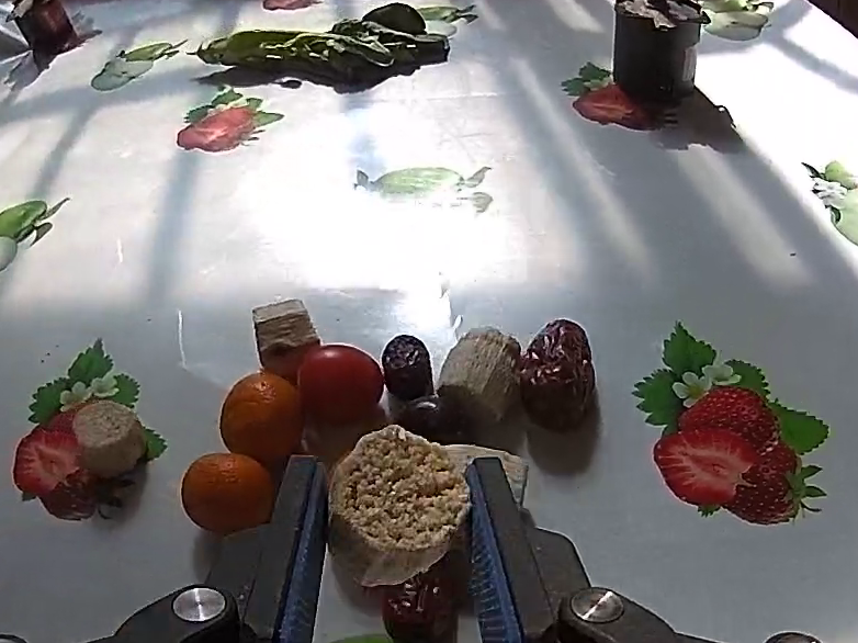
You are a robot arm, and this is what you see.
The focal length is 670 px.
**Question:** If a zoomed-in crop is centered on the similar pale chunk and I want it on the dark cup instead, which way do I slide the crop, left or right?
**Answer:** right

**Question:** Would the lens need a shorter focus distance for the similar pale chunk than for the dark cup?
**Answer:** yes

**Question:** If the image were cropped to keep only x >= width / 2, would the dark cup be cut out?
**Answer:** no

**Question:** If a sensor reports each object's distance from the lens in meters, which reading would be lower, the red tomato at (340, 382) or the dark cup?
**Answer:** the red tomato

